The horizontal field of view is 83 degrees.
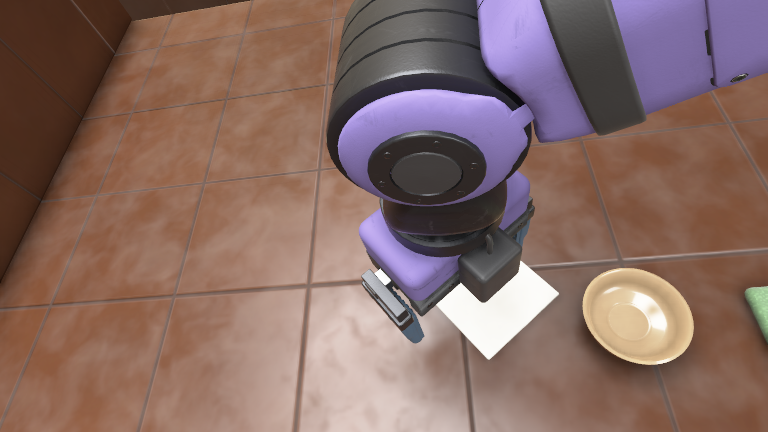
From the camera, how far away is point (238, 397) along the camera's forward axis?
15.61 inches

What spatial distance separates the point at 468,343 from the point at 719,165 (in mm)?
313

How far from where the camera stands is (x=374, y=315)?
0.42 metres

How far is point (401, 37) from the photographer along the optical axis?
14.2 centimetres

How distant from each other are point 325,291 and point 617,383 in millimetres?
268

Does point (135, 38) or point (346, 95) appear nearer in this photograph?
point (346, 95)

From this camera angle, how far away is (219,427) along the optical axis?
1.264 feet

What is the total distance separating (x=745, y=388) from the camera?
1.095 ft

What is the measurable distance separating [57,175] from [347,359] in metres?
0.50

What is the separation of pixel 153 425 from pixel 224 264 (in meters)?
0.16

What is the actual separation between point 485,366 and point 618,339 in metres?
0.11

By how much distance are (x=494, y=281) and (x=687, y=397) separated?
223 millimetres

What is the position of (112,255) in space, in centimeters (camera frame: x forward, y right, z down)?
(50.9, -31.8, 4.6)

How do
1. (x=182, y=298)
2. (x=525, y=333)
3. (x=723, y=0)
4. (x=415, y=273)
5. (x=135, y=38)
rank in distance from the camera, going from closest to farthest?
(x=723, y=0)
(x=415, y=273)
(x=525, y=333)
(x=182, y=298)
(x=135, y=38)

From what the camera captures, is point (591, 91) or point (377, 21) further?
point (377, 21)

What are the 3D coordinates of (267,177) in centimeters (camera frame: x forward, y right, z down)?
(53.2, -14.2, -4.7)

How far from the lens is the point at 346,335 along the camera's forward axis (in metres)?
0.41

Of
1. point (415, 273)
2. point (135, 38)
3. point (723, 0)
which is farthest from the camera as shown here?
point (135, 38)

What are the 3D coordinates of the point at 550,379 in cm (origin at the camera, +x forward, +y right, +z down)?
(36.0, 13.8, 13.5)

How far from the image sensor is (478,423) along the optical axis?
352 mm

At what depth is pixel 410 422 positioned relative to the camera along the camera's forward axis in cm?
36.1

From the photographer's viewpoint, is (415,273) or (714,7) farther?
(415,273)

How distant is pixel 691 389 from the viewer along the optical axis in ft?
1.11
